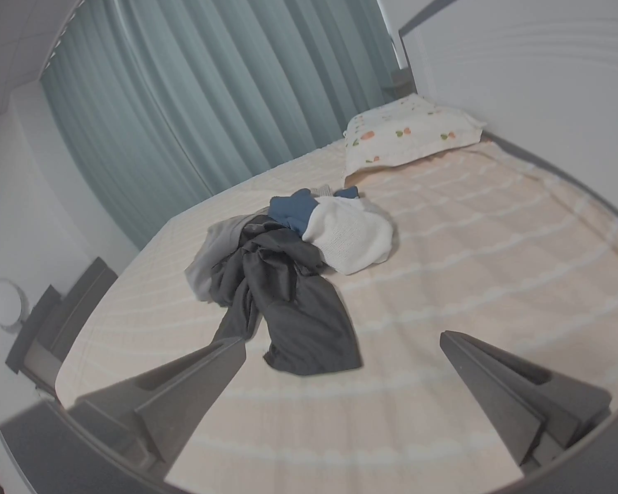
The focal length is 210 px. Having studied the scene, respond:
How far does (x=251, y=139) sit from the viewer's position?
4.776 feet

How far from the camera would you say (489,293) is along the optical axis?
0.212 m

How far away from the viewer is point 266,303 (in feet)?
1.080

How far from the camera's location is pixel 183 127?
143.2cm

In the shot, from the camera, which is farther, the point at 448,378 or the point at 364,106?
the point at 364,106

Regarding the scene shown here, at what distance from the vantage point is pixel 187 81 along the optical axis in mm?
1200

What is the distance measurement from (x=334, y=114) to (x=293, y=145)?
0.365 m

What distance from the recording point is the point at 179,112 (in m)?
1.352

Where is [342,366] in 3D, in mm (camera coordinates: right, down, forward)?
(37, 147, 242)

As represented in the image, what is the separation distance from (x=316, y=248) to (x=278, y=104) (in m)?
1.348

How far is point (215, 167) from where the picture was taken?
1.635 metres

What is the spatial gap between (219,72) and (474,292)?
176.2cm

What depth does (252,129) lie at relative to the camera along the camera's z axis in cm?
140.4

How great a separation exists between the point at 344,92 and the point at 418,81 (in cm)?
59.0

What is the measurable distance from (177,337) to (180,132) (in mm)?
1671

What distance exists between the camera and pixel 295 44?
100.5 cm

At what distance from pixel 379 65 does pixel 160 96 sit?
163.9 cm

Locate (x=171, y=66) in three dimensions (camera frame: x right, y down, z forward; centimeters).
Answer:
(-106.4, -128.0, 111.8)

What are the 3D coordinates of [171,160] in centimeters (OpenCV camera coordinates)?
(-121.8, -72.0, 163.2)

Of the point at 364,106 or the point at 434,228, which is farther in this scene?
the point at 364,106

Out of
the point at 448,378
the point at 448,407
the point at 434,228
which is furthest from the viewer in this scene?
the point at 434,228

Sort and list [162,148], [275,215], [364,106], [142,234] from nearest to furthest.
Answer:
[275,215], [364,106], [162,148], [142,234]

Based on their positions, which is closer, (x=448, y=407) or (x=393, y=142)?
(x=448, y=407)
